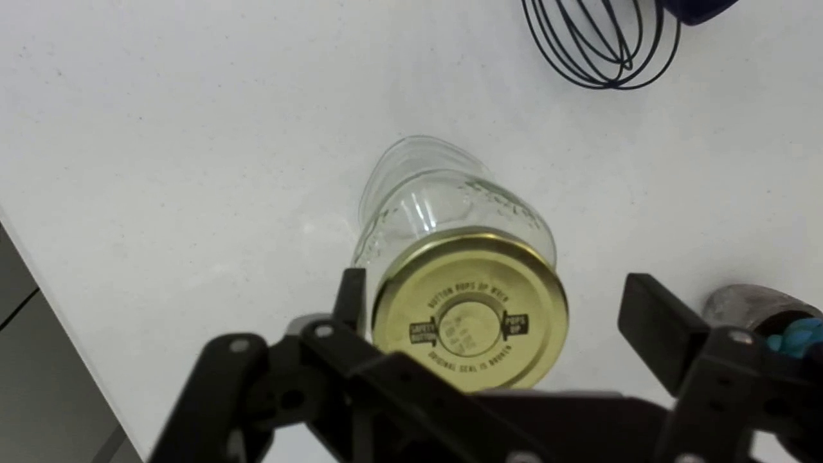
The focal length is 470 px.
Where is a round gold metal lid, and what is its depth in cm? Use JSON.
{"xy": [470, 304], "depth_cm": 14.5}
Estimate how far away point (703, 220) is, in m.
0.34
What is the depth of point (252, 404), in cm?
9.6
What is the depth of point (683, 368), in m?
0.13
